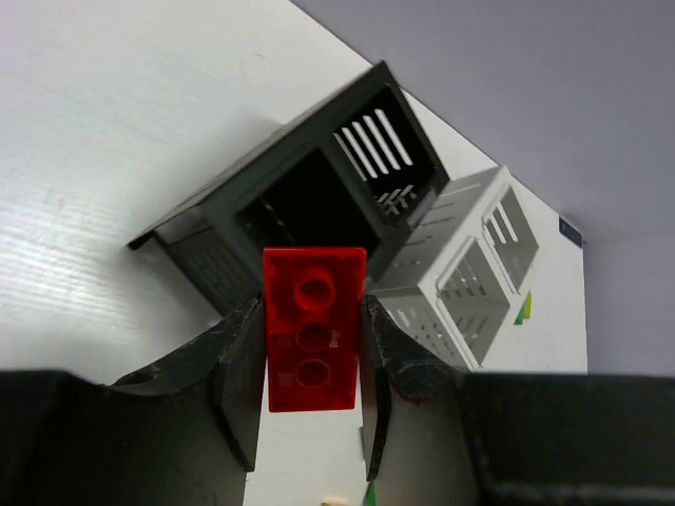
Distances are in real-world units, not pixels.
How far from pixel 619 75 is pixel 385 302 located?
39.0 cm

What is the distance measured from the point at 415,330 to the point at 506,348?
1.095 ft

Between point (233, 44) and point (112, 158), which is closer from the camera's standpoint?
point (112, 158)

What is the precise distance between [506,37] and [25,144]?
448 millimetres

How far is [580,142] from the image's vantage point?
1.909ft

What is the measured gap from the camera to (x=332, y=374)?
5.52 inches

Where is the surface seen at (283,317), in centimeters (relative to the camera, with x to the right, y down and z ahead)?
(-1.5, 1.9, 13.2)

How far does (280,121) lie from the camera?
39.4 cm

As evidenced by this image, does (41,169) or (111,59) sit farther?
(111,59)

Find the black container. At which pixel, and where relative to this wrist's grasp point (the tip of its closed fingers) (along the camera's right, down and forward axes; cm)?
(227,228), offset (-4.4, -3.1, 5.1)

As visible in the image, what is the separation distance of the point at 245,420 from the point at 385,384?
4.3 cm

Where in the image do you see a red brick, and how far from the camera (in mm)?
[314, 330], 136 mm

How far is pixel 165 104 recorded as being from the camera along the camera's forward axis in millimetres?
324

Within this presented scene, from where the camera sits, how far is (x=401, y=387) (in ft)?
0.218

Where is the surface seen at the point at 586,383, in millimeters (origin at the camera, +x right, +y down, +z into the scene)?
(21, 10, 33)

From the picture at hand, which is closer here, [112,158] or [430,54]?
[112,158]

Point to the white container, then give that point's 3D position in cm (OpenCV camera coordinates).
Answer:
(464,276), at (12.3, 1.8, 37.6)

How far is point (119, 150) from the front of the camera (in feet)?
0.978

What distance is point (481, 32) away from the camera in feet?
1.414

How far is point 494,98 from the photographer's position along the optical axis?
0.521 metres
